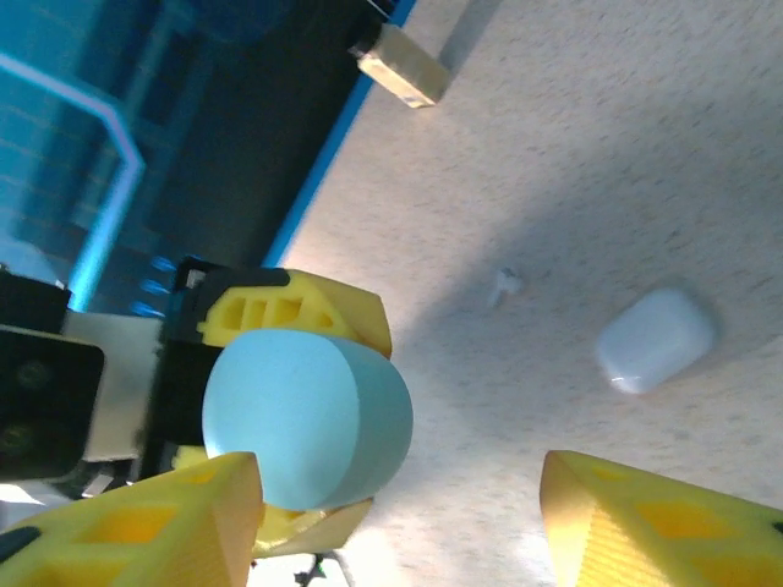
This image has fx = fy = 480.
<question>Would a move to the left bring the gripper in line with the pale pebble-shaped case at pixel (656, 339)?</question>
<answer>No</answer>
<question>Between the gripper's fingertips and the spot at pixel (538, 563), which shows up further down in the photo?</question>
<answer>The spot at pixel (538, 563)</answer>
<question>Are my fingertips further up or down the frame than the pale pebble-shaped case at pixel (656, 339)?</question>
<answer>Down</answer>
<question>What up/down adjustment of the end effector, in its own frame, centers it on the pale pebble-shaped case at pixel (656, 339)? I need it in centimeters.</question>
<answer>down: 6.2</answer>
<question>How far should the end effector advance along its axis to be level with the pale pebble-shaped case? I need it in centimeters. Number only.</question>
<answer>15.4</answer>
